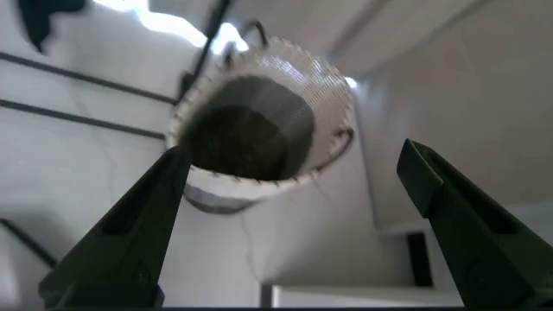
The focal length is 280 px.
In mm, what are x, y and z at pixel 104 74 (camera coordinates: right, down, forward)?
(-553, -258, 897)

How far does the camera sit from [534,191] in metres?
0.868

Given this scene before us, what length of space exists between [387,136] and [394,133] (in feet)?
0.123

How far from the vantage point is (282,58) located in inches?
30.42

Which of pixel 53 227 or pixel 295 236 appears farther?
pixel 295 236

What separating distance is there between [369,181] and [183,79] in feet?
3.160

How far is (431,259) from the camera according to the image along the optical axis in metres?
1.208

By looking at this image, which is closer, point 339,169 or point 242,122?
point 242,122

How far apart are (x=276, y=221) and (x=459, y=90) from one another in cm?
89.3

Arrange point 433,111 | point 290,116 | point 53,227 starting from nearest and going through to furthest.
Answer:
1. point 53,227
2. point 290,116
3. point 433,111

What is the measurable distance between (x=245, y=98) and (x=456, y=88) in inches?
33.63

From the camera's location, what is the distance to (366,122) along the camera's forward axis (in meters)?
1.466

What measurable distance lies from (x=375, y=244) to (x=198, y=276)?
80.6 cm

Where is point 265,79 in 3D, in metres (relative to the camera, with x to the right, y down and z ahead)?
(-0.030, -0.225, 0.847)

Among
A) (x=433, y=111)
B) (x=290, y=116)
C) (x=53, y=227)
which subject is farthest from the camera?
(x=433, y=111)

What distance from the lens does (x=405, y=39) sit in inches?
48.99

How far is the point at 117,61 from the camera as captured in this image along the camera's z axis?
927 millimetres

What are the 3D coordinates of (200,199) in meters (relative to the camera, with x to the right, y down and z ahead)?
(-0.199, 0.120, 0.738)

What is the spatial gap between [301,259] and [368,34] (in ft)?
3.080

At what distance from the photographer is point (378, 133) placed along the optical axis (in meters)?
1.394

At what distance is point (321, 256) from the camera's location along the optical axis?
1.092 meters

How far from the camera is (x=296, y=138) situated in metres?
0.951
